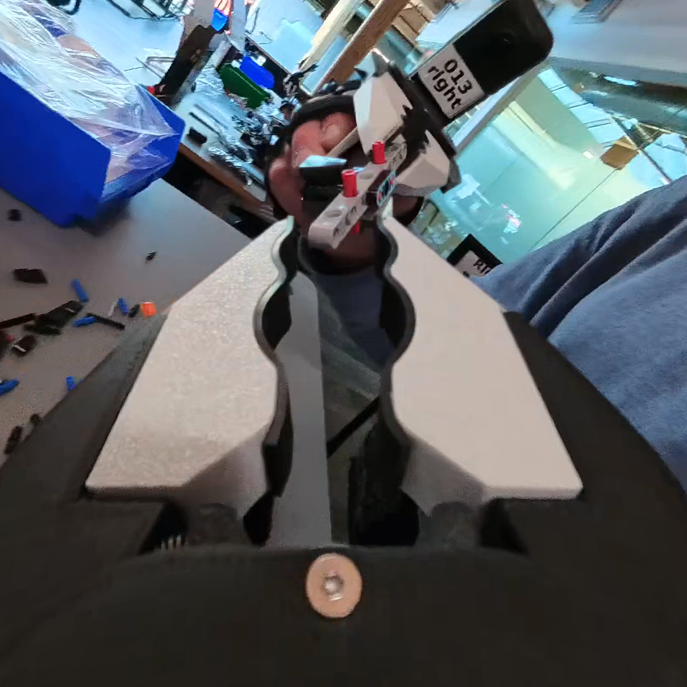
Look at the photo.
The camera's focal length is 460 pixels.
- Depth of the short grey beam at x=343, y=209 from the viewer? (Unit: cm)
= 14
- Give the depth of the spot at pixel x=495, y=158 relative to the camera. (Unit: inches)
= 156
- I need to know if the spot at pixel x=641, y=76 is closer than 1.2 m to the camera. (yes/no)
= No
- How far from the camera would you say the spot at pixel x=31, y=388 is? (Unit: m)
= 0.31
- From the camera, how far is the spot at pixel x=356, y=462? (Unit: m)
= 0.54
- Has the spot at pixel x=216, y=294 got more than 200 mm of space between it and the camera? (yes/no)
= No
